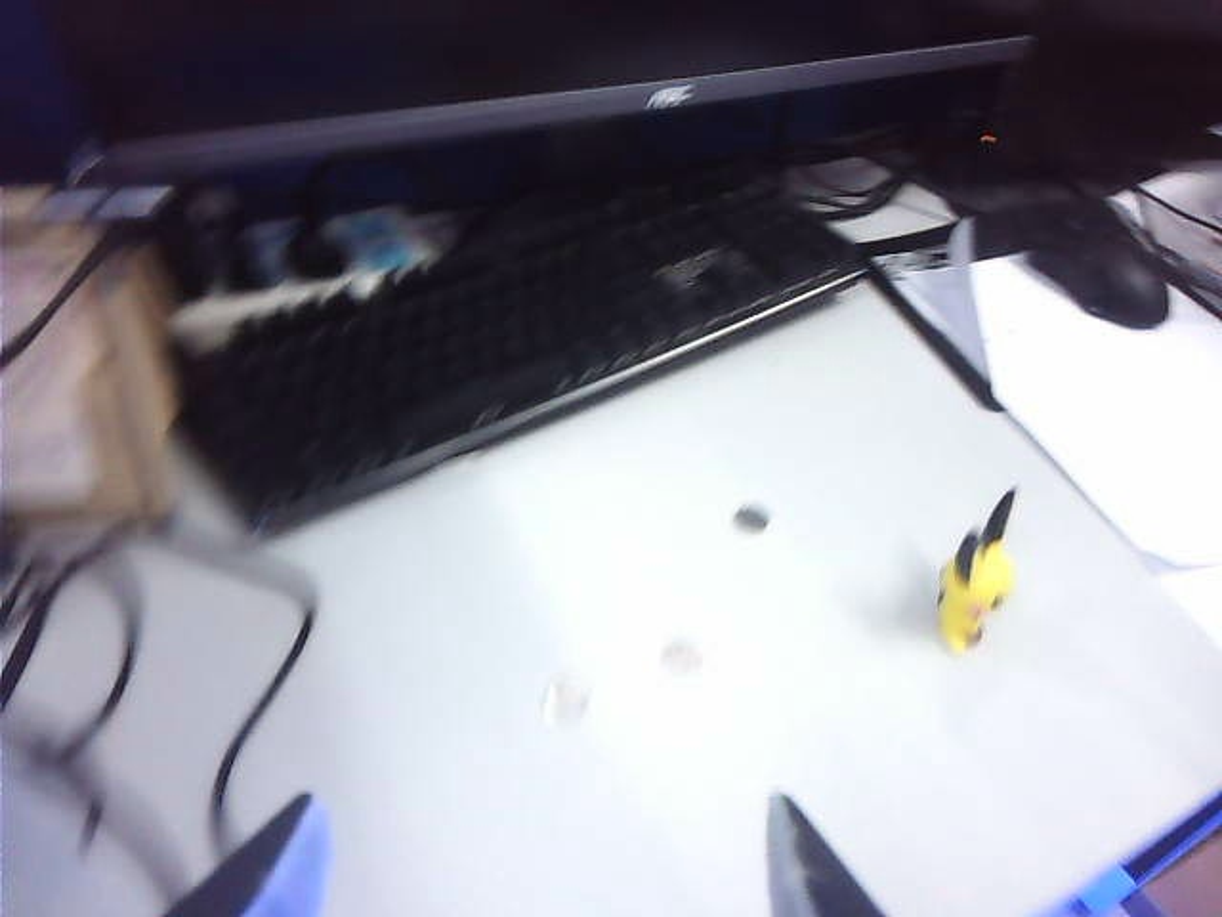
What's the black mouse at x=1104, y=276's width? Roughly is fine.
The black mouse at x=1104, y=276: about 6 centimeters.
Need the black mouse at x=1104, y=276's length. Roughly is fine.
About 8 centimeters, I think.
